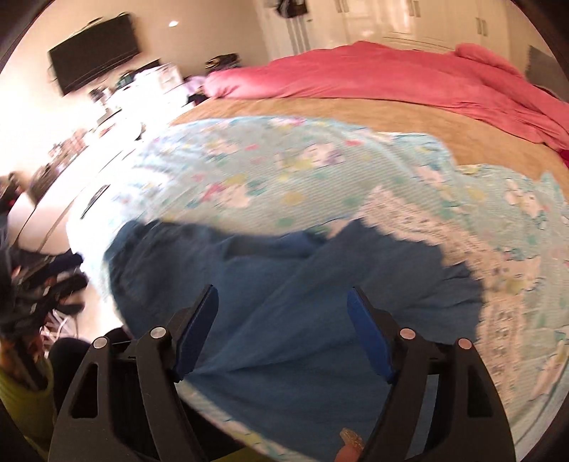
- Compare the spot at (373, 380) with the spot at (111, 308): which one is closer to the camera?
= spot at (373, 380)
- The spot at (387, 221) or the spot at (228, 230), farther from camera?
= spot at (228, 230)
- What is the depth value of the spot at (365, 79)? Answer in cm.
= 51.6
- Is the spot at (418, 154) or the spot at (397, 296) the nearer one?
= spot at (397, 296)
